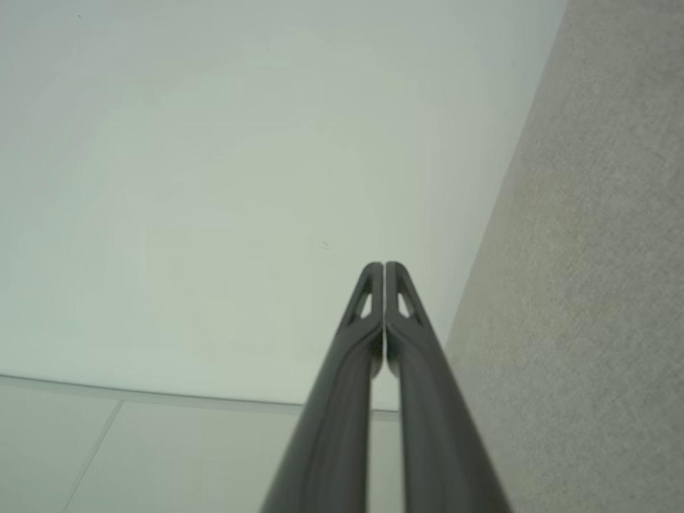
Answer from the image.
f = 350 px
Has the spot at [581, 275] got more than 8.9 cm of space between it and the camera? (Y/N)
Y

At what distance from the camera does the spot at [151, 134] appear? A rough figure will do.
63 cm

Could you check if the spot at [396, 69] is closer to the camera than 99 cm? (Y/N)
Y

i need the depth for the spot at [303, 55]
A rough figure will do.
54 cm

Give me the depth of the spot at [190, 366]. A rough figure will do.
93 cm

